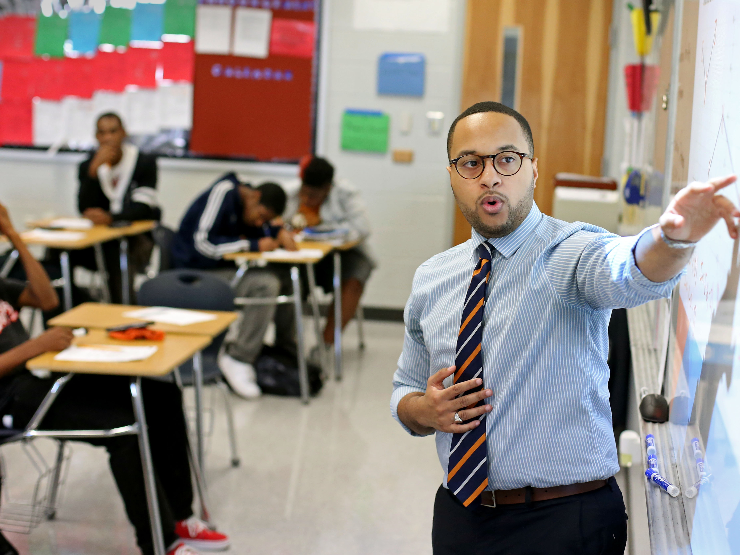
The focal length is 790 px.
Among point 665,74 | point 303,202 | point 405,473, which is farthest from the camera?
point 303,202

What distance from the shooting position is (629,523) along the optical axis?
240 centimetres

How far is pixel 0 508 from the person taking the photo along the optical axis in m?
2.57

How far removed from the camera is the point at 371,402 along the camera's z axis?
12.9ft

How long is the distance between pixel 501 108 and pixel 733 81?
31cm

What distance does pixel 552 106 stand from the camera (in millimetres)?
5186

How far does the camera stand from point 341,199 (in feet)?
15.3

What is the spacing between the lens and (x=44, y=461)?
3.07 metres

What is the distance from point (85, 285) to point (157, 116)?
1.32m

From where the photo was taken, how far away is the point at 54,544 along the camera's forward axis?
2.49 meters

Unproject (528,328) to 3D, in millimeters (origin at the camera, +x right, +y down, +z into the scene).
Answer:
(222, 72, 1107)

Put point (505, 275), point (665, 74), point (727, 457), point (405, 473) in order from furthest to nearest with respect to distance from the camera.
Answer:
point (405, 473), point (665, 74), point (505, 275), point (727, 457)

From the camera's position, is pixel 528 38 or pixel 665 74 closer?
pixel 665 74

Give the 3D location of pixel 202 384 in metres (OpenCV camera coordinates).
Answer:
(-0.59, 0.38, 2.81)

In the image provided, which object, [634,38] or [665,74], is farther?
[634,38]

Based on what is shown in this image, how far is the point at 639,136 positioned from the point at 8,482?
9.20ft

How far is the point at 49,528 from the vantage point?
258 centimetres

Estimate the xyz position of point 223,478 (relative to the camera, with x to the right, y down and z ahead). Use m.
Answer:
(-0.56, 0.77, 3.04)

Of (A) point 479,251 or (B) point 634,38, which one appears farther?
(B) point 634,38

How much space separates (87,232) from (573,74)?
10.4 ft

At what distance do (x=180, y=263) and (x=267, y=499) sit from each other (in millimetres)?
1703

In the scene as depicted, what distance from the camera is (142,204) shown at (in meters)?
4.77

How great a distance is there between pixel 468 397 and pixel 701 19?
2.63 feet
